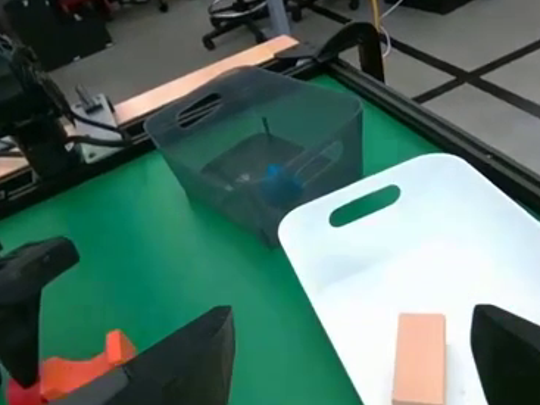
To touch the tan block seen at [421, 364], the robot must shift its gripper six centimetres to the right, eleven centimetres down and fourteen centimetres forward.
